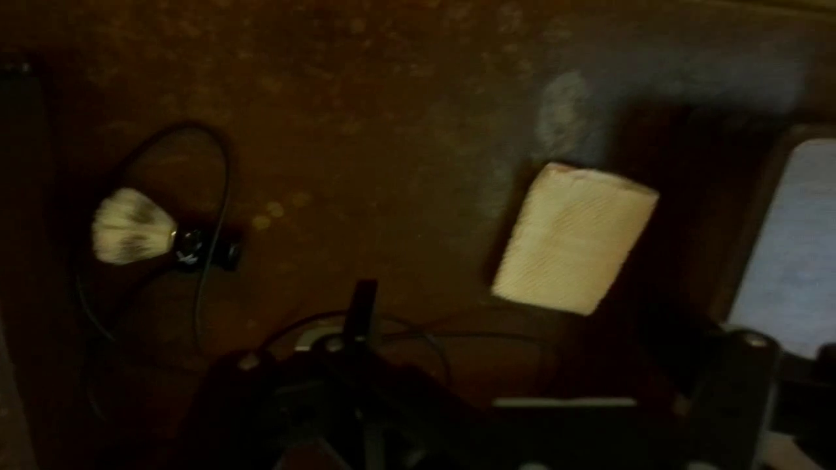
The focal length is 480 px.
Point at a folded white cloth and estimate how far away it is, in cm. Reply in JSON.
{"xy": [575, 242], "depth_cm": 45.8}
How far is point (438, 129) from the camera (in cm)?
41.3
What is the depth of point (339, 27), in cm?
36.8
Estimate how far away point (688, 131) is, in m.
0.438
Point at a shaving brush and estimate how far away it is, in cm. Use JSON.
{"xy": [134, 229], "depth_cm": 36.8}
